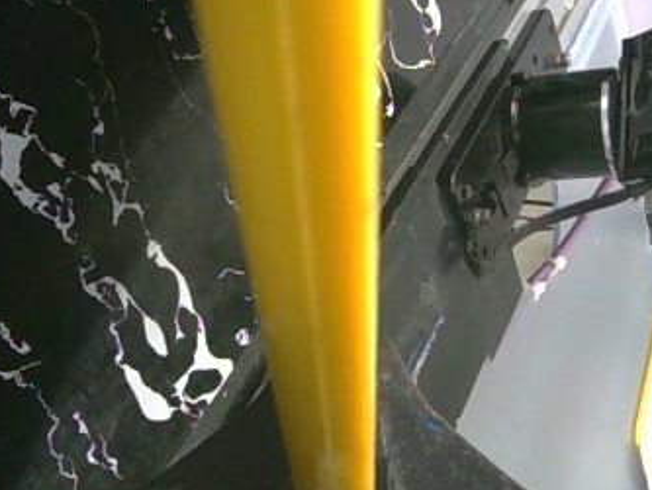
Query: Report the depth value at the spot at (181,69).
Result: 11.0 inches
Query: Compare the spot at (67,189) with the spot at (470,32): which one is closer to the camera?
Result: the spot at (67,189)
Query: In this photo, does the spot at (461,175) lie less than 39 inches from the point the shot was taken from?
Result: yes
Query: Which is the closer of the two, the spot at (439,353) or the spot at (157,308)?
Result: the spot at (157,308)
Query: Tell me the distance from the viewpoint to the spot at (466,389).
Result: 17.8 inches
